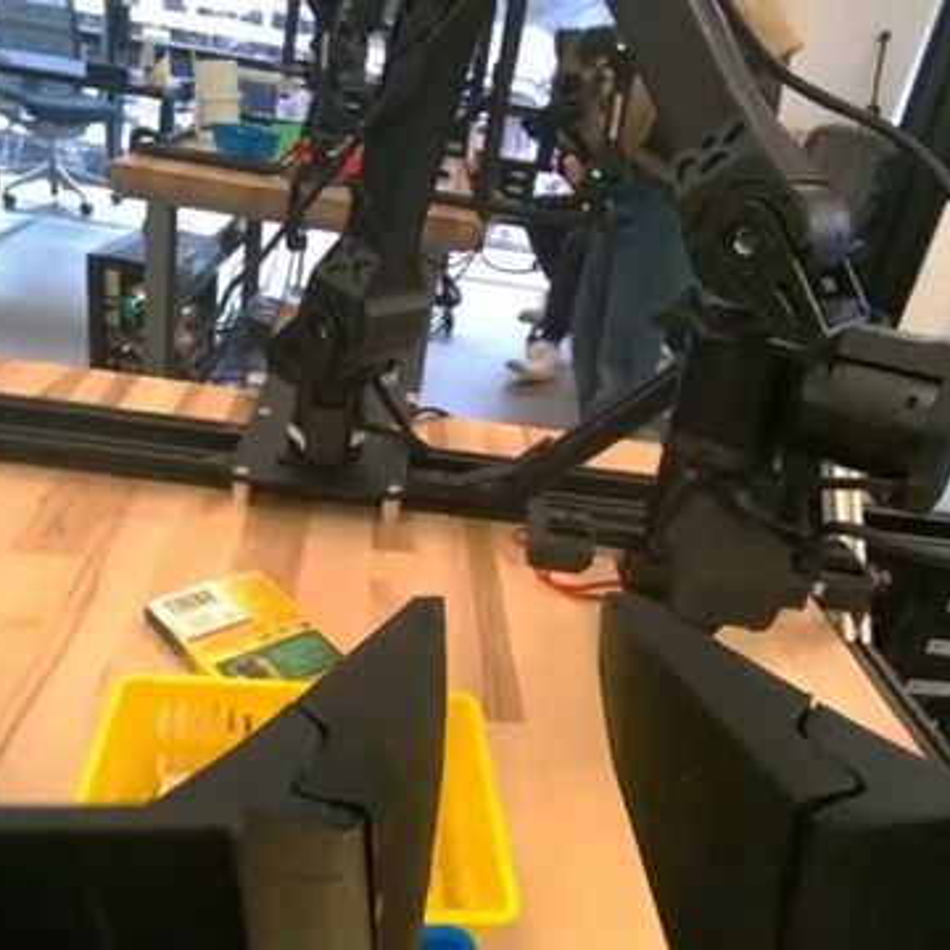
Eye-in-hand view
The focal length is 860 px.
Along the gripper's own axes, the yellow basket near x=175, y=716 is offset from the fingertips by 13 centimetres left, 16 centimetres down and 21 centimetres forward.
